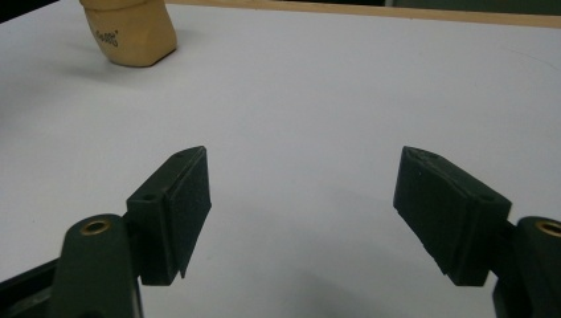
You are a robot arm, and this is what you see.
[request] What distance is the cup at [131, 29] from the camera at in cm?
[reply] 27.2
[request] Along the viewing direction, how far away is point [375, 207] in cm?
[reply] 15.4
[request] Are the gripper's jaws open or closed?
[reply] The jaws are open, with nothing held between them.
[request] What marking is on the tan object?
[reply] It has a small line of dark writing on its side.
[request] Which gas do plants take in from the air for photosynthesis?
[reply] Carbon dioxide
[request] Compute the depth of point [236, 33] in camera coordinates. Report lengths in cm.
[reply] 33.9
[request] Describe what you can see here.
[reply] Two dark gripper jaws reach in from the bottom corners over a mostly bare white surface. A tan object with dark writing on it sits near the top left, partly cut off by the edge of the photo. A light brown strip runs along the far edge of the surface.
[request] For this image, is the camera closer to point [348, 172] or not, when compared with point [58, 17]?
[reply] yes
